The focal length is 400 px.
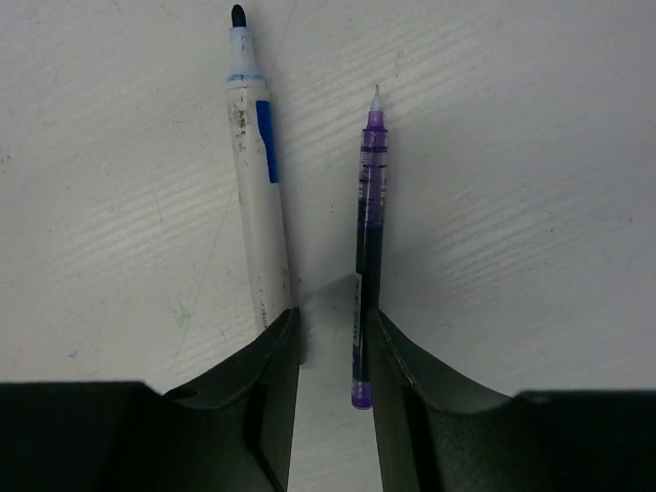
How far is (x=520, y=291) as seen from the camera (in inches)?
5.91

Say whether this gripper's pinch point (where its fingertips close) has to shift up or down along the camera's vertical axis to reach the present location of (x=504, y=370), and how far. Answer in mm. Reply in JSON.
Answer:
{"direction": "down", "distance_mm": 29}

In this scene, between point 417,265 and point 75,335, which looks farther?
point 75,335

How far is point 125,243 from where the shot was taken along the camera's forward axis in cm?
16.7

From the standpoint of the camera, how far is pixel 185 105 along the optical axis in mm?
150

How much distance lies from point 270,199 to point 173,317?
0.233ft

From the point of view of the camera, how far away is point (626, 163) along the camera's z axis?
0.441 ft

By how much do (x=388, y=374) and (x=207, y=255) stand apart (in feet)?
0.33

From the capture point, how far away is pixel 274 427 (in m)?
0.09

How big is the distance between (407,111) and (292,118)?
1.60 inches

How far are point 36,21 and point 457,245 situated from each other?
17.8cm

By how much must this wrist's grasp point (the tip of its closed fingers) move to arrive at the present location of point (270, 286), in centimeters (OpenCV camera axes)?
(-2.3, -0.5, 0.3)

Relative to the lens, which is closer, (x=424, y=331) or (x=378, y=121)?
(x=378, y=121)

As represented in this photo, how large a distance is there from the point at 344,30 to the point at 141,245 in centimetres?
11.5

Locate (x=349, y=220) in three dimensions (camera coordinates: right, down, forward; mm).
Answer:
(5, -12, 152)

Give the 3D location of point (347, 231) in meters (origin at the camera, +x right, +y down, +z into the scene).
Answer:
(0.004, -0.008, 0.153)

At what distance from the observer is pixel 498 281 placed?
15.0cm

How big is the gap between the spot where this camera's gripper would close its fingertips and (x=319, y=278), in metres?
0.01

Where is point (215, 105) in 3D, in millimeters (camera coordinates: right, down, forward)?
(-44, -54, 148)

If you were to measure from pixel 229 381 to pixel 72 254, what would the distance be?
0.13 metres

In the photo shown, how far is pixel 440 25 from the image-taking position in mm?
132

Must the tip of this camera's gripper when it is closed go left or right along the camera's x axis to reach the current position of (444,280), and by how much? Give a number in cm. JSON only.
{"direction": "right", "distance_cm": 4.2}

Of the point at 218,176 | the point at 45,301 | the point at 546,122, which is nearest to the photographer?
the point at 546,122

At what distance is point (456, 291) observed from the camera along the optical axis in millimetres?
153

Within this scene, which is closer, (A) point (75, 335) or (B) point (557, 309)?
(B) point (557, 309)

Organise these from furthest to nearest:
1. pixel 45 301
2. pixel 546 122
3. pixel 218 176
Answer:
pixel 45 301 > pixel 218 176 > pixel 546 122

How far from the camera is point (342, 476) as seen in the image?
0.18m
